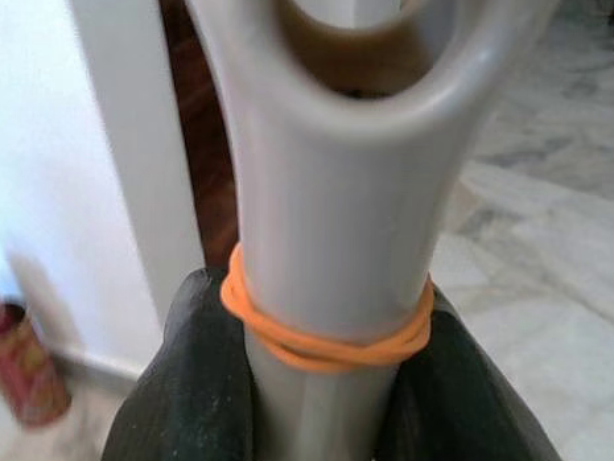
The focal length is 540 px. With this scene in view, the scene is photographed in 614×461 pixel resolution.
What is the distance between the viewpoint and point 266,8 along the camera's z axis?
0.07 m

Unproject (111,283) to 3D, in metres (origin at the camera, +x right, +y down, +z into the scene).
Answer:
(-0.299, 0.080, 0.808)

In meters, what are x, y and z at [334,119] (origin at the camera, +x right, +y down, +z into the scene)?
(0.004, -0.015, 0.074)

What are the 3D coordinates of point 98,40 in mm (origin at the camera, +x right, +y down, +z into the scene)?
(-233, -212, 598)

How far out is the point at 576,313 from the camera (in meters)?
1.16

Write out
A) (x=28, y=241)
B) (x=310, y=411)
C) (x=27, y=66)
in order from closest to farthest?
(x=310, y=411), (x=27, y=66), (x=28, y=241)

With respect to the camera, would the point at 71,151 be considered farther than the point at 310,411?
Yes

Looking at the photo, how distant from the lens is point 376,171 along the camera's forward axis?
0.08 meters

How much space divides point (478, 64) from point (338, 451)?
0.182ft

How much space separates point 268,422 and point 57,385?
1019mm

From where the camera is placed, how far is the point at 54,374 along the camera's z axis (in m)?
0.94

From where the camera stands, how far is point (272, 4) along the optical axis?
6.9cm

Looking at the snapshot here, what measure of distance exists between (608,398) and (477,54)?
1090 millimetres

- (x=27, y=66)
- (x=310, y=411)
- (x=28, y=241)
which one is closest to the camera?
(x=310, y=411)

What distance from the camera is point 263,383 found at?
2.61 inches

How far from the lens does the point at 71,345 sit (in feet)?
3.16

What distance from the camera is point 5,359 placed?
0.84m

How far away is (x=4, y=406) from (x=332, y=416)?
3.747 ft

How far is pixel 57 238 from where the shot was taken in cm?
79.0

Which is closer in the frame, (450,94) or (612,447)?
(450,94)

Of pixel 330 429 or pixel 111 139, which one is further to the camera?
pixel 111 139

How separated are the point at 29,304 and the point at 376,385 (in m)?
1.01

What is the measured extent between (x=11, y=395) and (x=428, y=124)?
1017mm
